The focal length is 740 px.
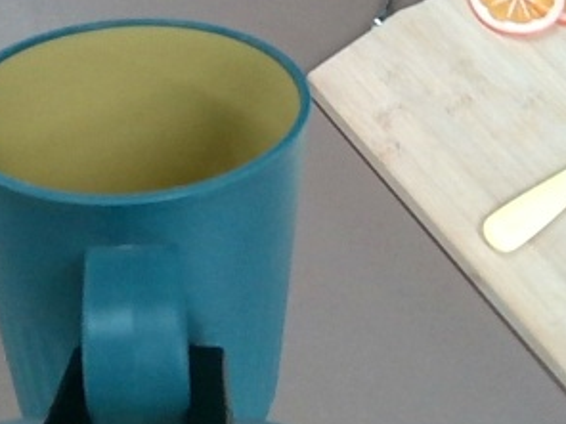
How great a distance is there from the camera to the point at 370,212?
1.484ft

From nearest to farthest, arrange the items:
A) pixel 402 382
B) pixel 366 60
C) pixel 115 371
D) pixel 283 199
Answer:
pixel 115 371 → pixel 283 199 → pixel 402 382 → pixel 366 60

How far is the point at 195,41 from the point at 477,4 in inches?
13.31

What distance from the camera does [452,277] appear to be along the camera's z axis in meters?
0.448

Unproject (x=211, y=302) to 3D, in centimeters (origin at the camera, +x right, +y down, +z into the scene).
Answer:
(-1.5, 1.9, 15.6)

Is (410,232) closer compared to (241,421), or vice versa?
(241,421)

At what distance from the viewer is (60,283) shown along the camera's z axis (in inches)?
5.83

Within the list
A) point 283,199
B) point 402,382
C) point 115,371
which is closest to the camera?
point 115,371

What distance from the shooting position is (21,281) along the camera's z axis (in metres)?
0.153

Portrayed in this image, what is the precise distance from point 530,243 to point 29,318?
0.344m

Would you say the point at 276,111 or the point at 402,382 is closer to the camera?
the point at 276,111

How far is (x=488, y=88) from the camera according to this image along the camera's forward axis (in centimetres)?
46.7

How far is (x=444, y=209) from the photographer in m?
0.442

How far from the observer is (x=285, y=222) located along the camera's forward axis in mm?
167

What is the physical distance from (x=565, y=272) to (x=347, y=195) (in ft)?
0.418

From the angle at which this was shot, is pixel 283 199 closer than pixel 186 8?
Yes

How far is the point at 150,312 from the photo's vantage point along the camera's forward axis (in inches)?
4.97

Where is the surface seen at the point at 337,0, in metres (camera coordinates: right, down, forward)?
(0.036, -0.141, 0.491)

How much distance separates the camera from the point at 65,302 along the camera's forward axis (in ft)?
0.495

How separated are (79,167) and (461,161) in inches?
11.87

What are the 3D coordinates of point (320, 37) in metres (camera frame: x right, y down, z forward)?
(0.024, -0.114, 0.482)

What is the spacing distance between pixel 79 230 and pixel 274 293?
0.053 meters

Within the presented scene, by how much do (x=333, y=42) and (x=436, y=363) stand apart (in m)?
0.206
